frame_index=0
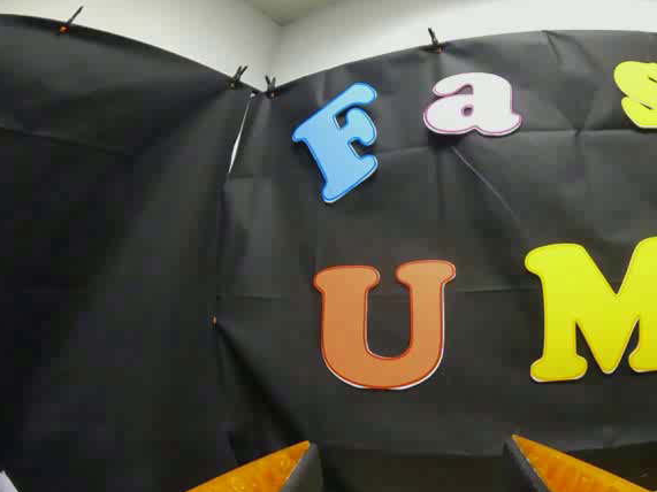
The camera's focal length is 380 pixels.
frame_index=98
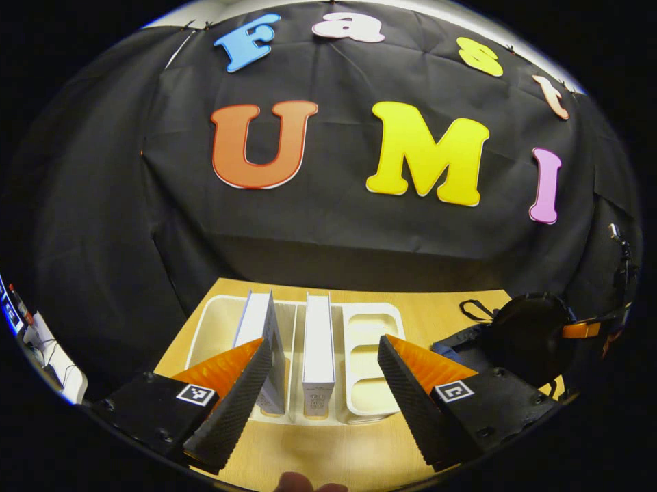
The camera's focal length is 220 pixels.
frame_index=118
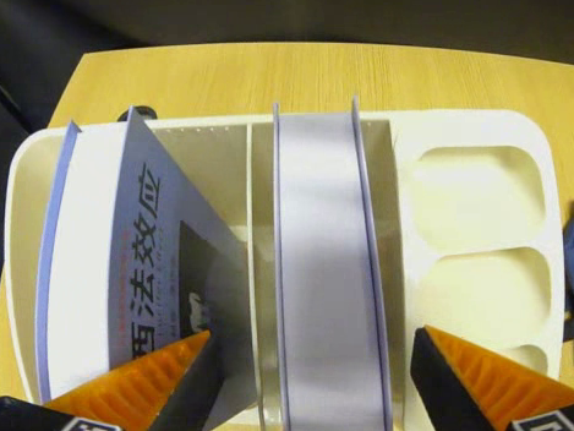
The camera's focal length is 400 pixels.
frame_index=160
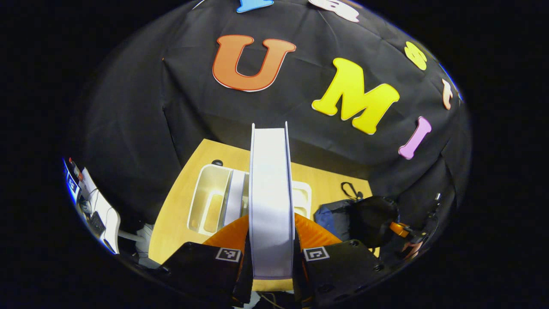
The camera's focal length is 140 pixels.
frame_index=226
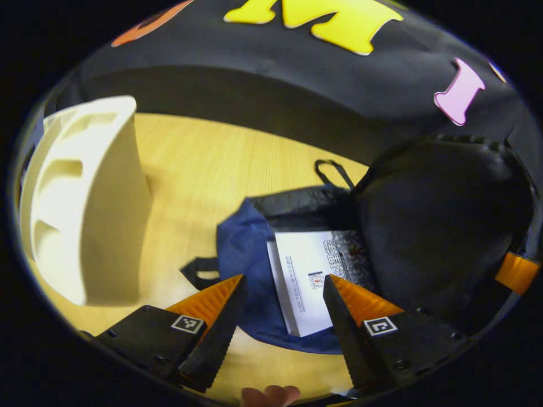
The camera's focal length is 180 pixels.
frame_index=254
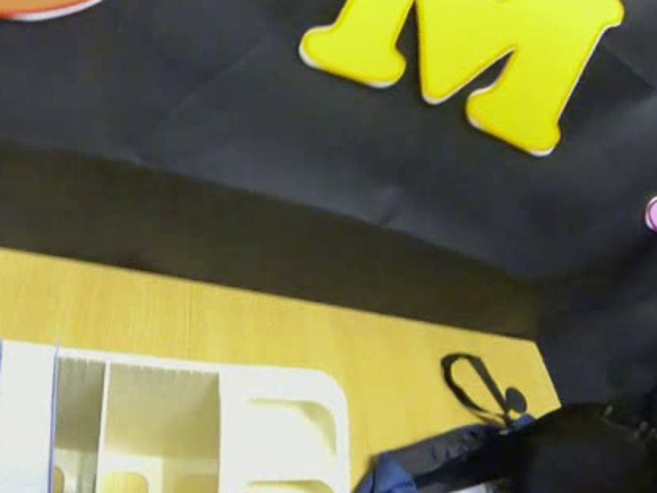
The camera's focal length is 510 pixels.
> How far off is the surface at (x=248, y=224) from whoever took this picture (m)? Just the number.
0.584
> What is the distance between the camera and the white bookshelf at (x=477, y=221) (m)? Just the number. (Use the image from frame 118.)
0.191
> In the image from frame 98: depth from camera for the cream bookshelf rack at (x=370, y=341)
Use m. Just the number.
0.291
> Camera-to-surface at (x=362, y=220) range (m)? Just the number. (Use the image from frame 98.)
0.568
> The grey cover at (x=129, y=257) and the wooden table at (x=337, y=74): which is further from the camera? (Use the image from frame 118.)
wooden table
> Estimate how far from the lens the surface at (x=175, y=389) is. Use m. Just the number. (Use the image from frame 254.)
0.323
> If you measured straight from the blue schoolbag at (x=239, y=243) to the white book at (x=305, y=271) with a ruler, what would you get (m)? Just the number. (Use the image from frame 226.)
0.104
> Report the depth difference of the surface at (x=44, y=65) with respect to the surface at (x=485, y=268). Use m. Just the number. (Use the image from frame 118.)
0.309
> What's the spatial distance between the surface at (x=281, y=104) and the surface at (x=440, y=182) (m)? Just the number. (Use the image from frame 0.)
0.516
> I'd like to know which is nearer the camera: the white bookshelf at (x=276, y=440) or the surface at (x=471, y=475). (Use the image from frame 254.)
white bookshelf at (x=276, y=440)
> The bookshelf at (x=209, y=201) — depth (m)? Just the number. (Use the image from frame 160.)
0.431
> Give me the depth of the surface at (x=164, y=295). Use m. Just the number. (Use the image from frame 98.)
0.610
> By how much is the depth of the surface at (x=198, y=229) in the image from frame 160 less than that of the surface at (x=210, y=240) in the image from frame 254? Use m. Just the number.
0.256
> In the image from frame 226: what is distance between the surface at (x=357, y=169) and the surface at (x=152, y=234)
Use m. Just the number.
0.573
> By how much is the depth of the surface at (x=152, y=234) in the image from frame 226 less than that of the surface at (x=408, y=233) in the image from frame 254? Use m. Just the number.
0.404
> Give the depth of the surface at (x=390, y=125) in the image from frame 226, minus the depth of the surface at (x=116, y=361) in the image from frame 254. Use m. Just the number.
0.084
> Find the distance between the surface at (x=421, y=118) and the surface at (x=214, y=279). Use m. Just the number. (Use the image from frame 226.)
0.627
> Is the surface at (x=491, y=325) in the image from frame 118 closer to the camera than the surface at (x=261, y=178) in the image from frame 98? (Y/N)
Y
